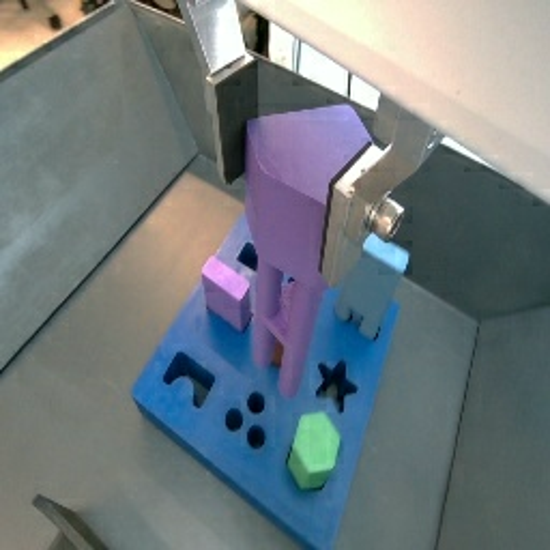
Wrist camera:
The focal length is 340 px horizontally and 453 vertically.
Q: Looking at this photo, is the spot at (353, 226) or the spot at (278, 331) farther from where the picture was taken?
A: The spot at (278, 331)
Q: I'd like the distance from the camera to the spot at (316, 76).
A: 20.7 in
Q: how far the spot at (353, 226) from the spot at (278, 331)
A: 4.4 in
Q: From the spot at (538, 273), how far is the spot at (342, 508)?
A: 12.4 in
Q: What is the depth value of the spot at (443, 301)?
A: 18.8 in
